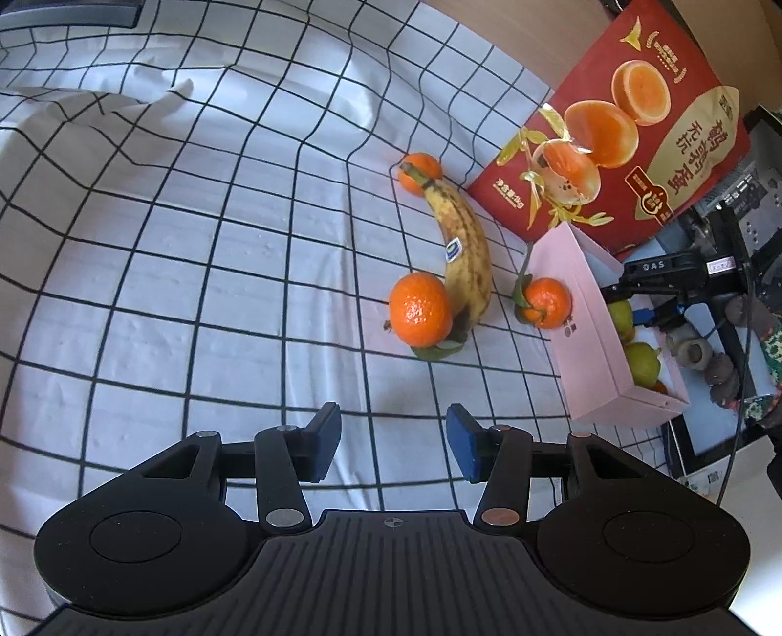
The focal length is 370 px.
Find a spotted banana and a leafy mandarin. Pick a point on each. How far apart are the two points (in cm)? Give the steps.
Spotted banana: pixel (465, 249), depth ≈ 27.3 cm
Leafy mandarin: pixel (420, 309), depth ≈ 20.4 cm
Gap across the image ≈ 6.3 cm
Depth gap = 27.3 - 20.4 = 6.9 cm
Straight-line distance = sqrt(gap across the image^2 + depth gap^2) = sqrt(6.3^2 + 6.9^2) = 9.3 cm
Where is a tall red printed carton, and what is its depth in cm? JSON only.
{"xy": [630, 122], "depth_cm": 27.8}
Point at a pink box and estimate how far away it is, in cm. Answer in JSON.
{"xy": [592, 337], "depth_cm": 28.5}
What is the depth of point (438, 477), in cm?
19.1
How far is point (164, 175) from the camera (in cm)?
19.7
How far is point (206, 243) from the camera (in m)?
0.19
